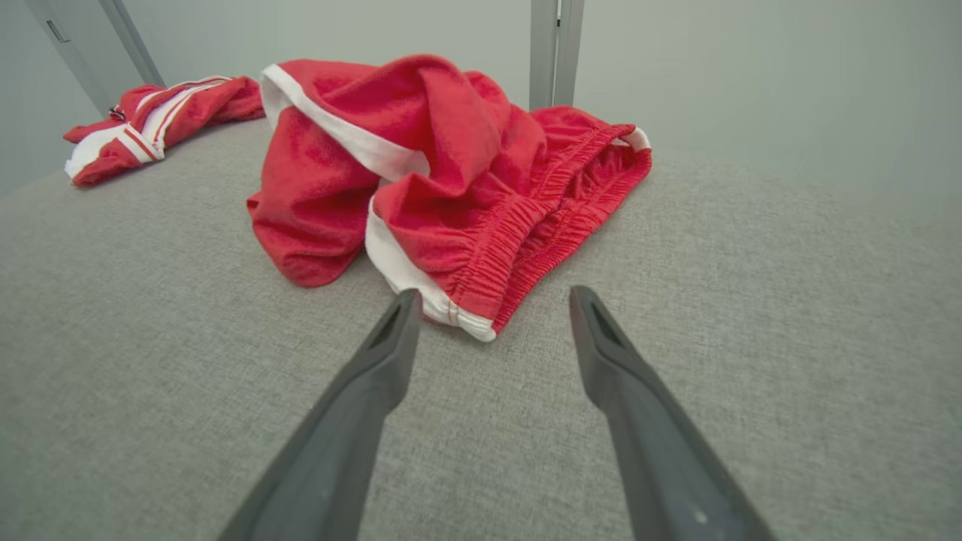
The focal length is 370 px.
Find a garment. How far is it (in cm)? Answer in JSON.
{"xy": [466, 181], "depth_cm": 14.8}
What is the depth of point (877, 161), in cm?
47.5
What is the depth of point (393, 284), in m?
0.165
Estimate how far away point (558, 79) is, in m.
0.571
